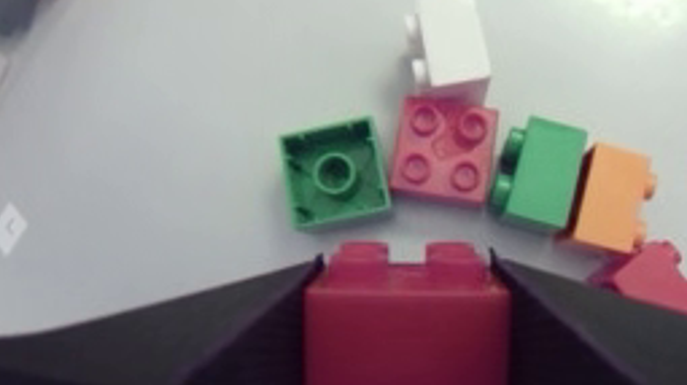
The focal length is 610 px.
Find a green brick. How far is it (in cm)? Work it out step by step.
Location: (332, 160)
Opposite edges: (323, 126), (344, 221)
Size in the image = sqrt((344 - 323)**2 + (221 - 126)**2) = 97 px
Actual size ~ 3.2 cm
Distance from the camera = focal length * actual size / size in the image = 610 * 3.2 / 97 = 20.1 cm
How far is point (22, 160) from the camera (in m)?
0.223
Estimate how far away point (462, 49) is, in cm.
19.2
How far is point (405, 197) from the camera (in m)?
0.210
